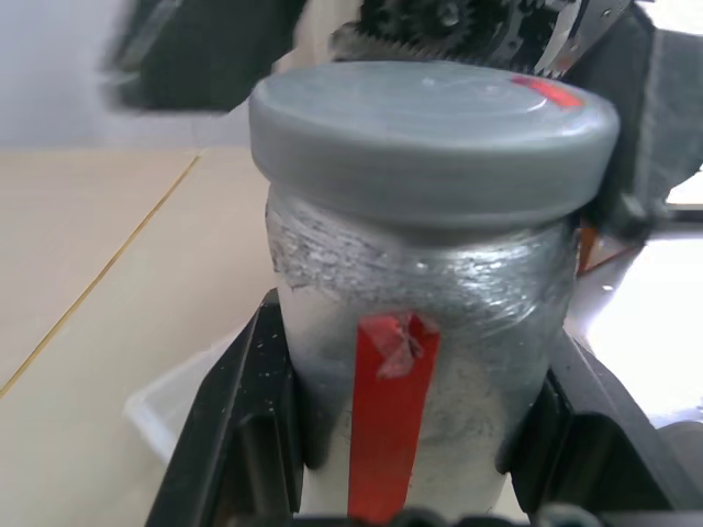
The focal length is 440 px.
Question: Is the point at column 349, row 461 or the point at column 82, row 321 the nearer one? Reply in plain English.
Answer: Between the point at column 349, row 461 and the point at column 82, row 321, the lens is nearest to the point at column 349, row 461.

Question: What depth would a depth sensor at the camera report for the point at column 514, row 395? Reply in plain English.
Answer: In this image, the depth of the point at column 514, row 395 is roughly 6.0 cm.

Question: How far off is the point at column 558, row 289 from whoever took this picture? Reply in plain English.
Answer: In this image, the depth of the point at column 558, row 289 is roughly 5.7 cm.

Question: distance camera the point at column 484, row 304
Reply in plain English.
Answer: From where the picture was taken, the point at column 484, row 304 is about 5.4 cm away.

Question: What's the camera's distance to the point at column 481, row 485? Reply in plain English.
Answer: The camera depth at the point at column 481, row 485 is 6.9 cm.

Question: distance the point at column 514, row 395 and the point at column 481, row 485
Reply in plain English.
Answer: The actual distance between the point at column 514, row 395 and the point at column 481, row 485 is close to 2.0 cm.

